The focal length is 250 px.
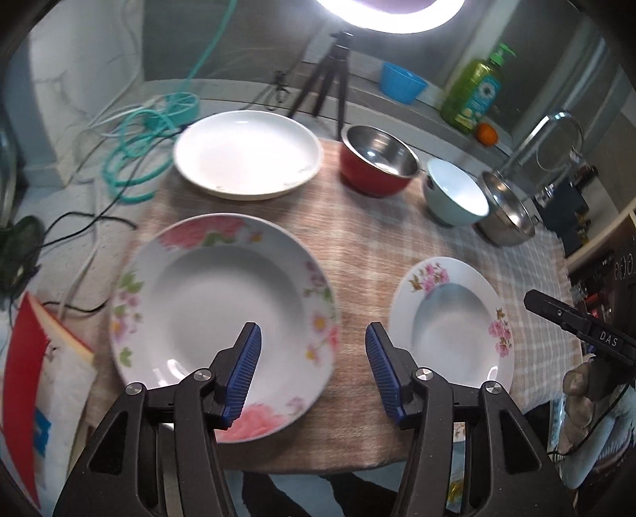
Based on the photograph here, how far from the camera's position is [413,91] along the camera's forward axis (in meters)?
0.393

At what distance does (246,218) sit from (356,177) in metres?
0.148

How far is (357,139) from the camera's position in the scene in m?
0.304

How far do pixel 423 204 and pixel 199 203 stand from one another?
0.306m

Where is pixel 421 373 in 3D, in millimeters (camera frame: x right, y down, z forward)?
(38, 39, 75)

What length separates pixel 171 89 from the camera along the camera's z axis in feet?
1.200

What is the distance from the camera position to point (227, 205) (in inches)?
9.62

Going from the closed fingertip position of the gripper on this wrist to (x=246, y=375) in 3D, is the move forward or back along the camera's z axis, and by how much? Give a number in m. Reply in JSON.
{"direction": "back", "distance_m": 0.041}

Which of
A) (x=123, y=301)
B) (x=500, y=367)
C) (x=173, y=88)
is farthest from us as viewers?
(x=173, y=88)

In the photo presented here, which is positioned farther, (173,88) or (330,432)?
(173,88)

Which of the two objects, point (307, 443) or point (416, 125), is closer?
point (307, 443)

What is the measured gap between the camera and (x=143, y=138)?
1.007 ft

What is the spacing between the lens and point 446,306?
0.248m

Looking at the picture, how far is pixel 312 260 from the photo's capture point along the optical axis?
0.660ft

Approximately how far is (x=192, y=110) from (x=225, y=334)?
1.308 ft

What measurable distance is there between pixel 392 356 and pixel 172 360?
0.162 m

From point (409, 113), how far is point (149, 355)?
601 mm

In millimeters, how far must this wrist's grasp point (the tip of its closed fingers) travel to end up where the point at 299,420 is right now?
100

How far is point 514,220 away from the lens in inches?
13.40

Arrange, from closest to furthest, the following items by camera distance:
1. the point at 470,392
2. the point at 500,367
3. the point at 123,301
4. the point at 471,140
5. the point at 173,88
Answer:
the point at 470,392, the point at 123,301, the point at 500,367, the point at 173,88, the point at 471,140

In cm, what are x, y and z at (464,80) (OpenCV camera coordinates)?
(35.4, -43.0, 36.6)

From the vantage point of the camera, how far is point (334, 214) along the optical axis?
0.271 metres

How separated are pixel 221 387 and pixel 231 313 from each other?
132mm

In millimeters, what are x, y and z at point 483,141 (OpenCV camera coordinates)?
(457, -330, 478)

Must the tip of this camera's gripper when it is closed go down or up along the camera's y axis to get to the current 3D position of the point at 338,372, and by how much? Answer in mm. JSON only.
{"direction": "down", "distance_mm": 58}

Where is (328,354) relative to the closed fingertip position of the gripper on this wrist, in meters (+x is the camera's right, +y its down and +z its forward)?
(0.011, 0.031, 0.040)

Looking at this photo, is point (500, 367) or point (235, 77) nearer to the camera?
point (500, 367)
